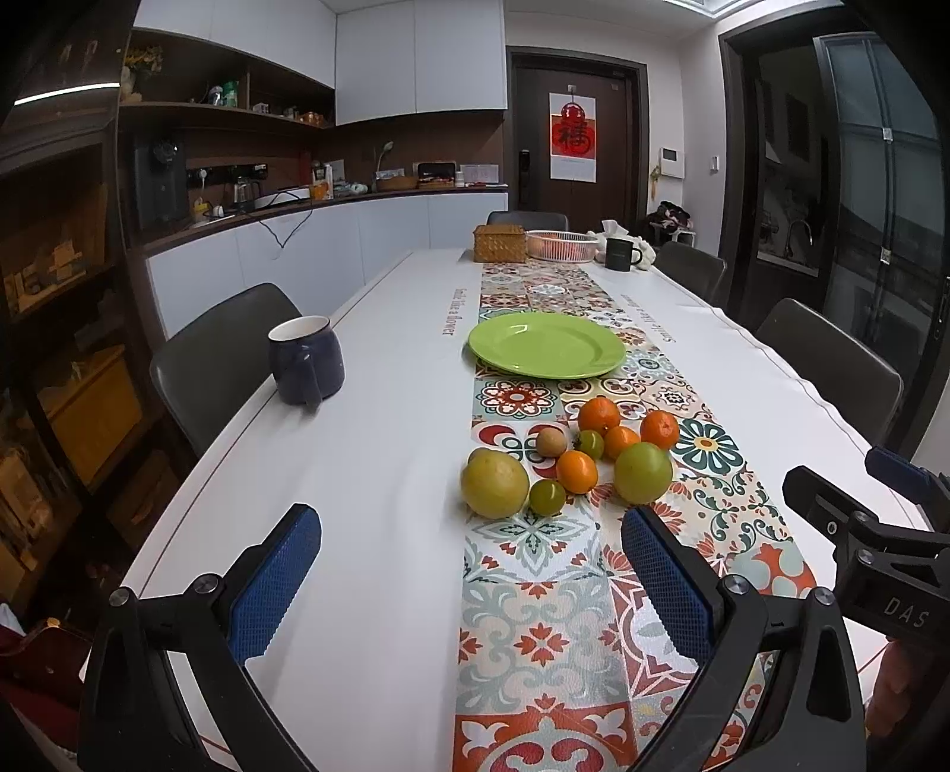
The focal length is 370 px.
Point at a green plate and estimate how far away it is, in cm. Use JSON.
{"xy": [559, 347], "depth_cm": 51.2}
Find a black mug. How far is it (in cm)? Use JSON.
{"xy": [304, 352], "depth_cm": 36.2}
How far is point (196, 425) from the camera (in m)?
0.360
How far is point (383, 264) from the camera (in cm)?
209.4
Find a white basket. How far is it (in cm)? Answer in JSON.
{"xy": [545, 245], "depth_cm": 106.2}
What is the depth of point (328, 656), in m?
0.172
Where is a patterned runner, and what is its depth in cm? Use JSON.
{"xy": [572, 671], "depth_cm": 16.4}
